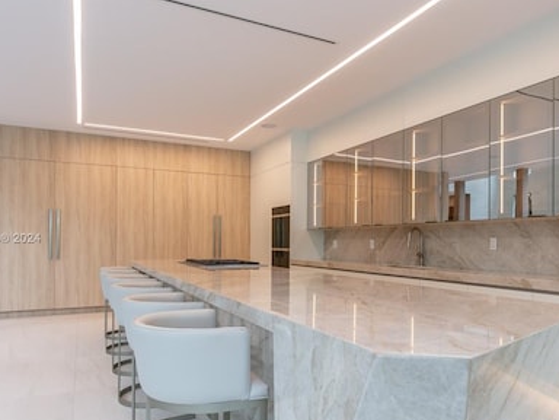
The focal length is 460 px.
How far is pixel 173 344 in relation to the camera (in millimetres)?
1545

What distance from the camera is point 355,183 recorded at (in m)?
5.44

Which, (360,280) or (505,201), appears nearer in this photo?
(360,280)

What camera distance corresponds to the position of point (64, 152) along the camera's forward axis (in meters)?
7.06

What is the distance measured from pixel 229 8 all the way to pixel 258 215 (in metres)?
4.65

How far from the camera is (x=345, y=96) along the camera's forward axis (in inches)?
202

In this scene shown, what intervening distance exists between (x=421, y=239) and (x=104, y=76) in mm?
3561

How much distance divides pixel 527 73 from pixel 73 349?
4796 millimetres

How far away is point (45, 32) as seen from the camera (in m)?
3.84

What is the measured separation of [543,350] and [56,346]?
4.87 m

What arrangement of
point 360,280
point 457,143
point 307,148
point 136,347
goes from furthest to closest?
point 307,148, point 457,143, point 360,280, point 136,347

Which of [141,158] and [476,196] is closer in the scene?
[476,196]

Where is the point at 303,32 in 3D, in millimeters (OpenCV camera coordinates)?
(200, -1364, 3659)

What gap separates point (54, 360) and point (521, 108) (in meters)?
4.48

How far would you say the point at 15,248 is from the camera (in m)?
6.72

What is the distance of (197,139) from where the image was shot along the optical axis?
7.33 metres

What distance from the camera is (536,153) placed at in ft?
10.3

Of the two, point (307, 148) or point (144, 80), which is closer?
point (144, 80)

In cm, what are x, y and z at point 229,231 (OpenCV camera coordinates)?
(-83, 37, 793)

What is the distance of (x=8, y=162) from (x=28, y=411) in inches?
186

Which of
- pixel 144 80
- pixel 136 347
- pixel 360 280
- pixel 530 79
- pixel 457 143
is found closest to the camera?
pixel 136 347

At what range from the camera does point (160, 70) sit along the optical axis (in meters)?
4.54

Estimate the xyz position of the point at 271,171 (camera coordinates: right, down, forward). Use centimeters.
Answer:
(-10, -59, 731)
